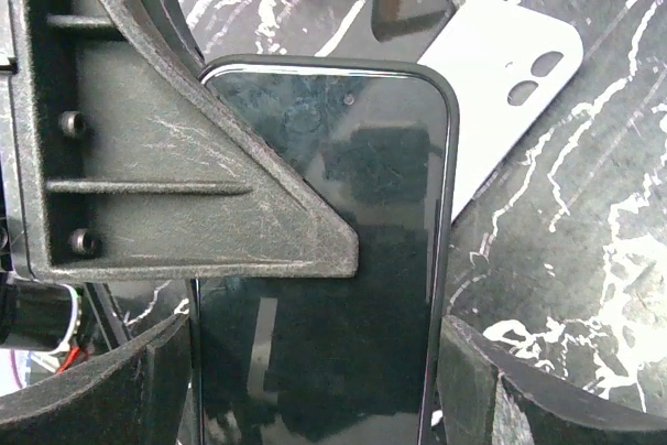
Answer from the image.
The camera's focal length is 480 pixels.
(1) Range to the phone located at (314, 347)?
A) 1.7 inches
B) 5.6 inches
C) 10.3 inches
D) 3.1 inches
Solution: B
